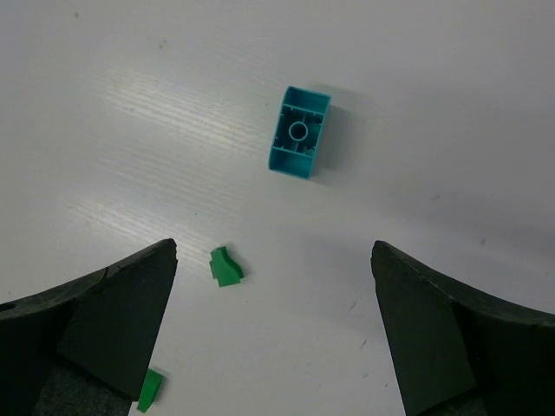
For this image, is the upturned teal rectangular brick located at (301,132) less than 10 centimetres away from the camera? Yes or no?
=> No
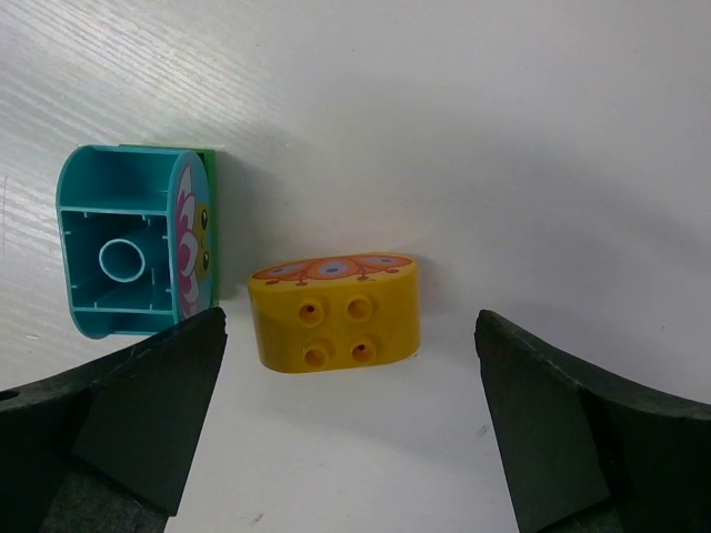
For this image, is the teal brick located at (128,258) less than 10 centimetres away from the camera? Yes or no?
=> No
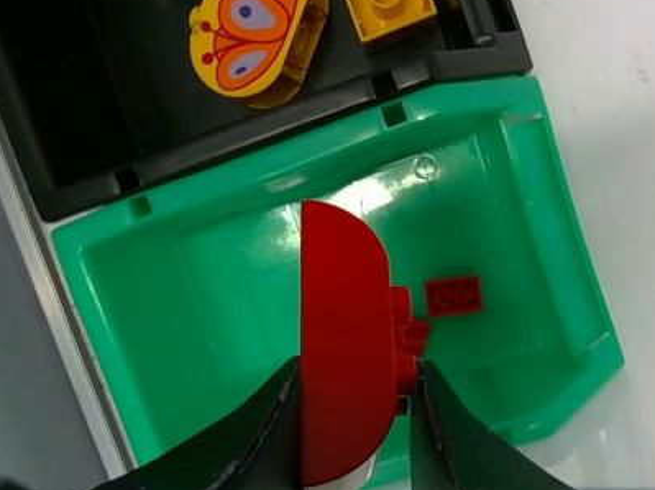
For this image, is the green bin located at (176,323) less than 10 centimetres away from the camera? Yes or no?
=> No
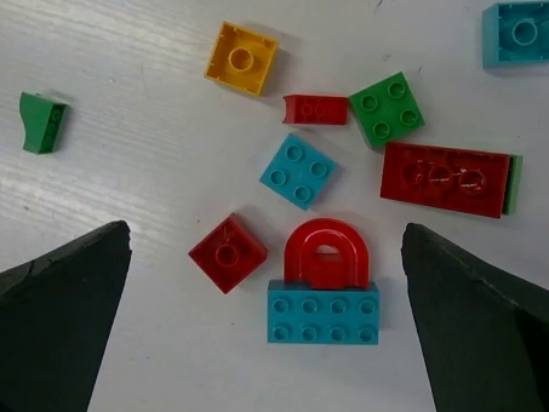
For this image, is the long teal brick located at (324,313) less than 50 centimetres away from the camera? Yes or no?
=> Yes
